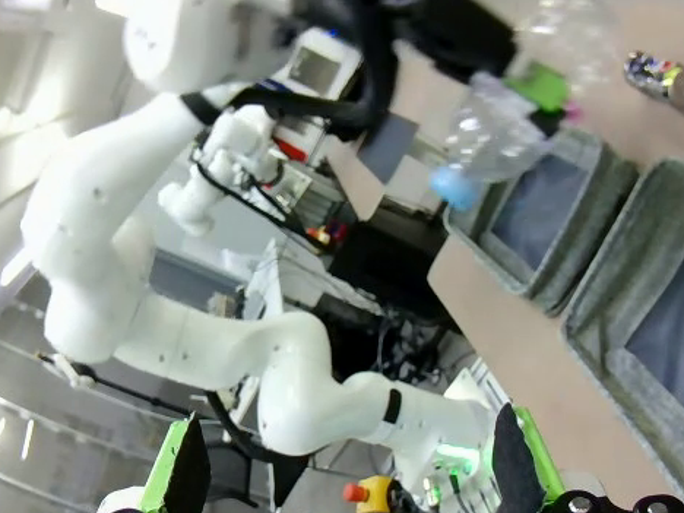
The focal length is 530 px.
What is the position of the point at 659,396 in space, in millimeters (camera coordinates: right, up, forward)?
(307, -130, 436)

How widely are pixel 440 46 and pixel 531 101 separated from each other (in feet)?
0.208

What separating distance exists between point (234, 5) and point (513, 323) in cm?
55.6

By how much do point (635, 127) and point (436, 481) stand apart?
63.6 centimetres

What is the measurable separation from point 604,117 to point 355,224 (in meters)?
1.221

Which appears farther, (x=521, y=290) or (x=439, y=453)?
(x=439, y=453)

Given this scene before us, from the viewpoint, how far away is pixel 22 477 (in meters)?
2.637

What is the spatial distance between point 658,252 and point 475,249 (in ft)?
0.959

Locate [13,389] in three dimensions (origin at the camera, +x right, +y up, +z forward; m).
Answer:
(-2.276, -0.908, 3.132)

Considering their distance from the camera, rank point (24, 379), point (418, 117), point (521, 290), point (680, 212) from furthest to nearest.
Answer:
point (24, 379) → point (418, 117) → point (521, 290) → point (680, 212)

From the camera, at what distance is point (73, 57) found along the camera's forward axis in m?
3.321

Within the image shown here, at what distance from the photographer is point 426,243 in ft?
6.586

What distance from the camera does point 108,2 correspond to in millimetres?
3477

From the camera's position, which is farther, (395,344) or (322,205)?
(395,344)

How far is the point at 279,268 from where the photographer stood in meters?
2.646

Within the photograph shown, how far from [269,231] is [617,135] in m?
2.131

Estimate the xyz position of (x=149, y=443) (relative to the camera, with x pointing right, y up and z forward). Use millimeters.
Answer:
(-1349, -1314, 3426)

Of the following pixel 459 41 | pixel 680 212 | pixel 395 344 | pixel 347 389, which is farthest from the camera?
pixel 395 344

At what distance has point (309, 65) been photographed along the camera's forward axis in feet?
17.550

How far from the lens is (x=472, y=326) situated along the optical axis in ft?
2.604

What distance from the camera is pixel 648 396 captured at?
44.8cm

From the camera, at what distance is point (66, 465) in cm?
290.0
